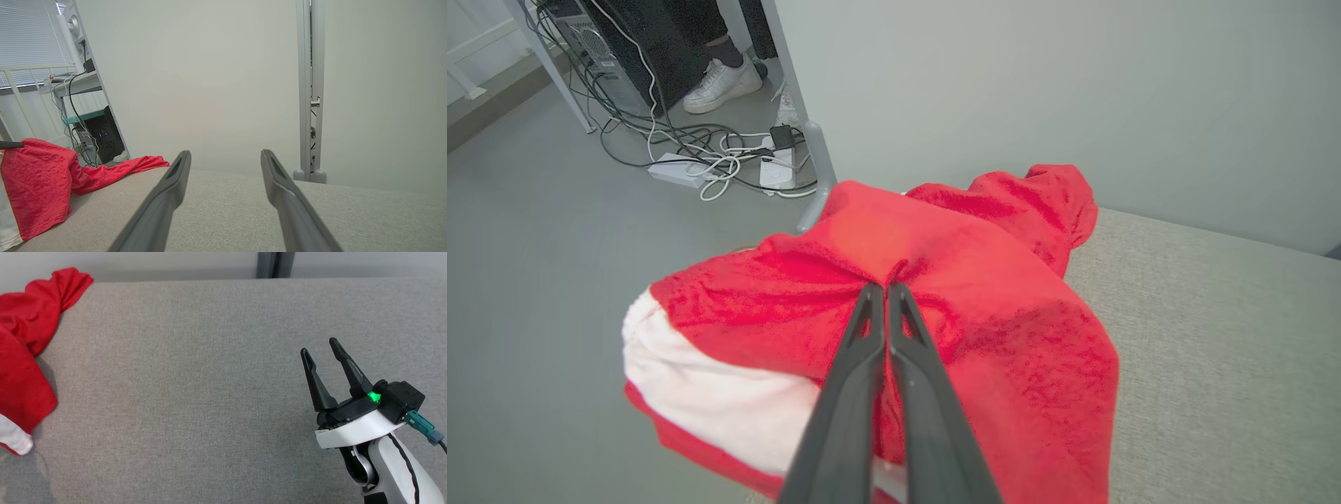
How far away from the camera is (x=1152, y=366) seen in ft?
0.79

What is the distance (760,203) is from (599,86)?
78.3cm

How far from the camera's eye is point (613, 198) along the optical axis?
3.037 ft

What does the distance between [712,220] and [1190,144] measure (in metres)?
0.93

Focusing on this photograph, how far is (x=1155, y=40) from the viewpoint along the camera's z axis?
14.87 inches

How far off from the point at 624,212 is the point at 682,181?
0.17 meters

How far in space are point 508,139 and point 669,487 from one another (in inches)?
59.41

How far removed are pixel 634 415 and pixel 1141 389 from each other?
0.73 meters

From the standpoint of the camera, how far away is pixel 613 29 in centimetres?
93.7

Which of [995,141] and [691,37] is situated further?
[691,37]

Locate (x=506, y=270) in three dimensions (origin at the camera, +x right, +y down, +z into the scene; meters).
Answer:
(-0.977, 0.067, 0.822)

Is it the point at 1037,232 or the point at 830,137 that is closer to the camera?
the point at 1037,232

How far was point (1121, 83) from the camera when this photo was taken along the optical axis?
426mm

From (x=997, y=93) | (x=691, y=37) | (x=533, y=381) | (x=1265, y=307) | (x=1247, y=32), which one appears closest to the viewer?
(x=1265, y=307)

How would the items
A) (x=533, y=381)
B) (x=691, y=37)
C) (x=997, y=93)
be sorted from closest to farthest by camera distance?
(x=997, y=93) < (x=533, y=381) < (x=691, y=37)

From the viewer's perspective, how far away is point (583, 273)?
785mm

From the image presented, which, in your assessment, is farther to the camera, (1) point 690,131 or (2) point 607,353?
(1) point 690,131

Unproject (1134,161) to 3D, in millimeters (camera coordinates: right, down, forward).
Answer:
(360, -122, 501)

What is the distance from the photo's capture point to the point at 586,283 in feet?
2.51

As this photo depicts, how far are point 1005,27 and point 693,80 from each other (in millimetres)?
1151

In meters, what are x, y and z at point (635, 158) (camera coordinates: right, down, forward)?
(-0.782, -0.261, 1.036)

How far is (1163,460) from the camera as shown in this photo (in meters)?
0.20

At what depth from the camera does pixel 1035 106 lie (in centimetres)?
49.1
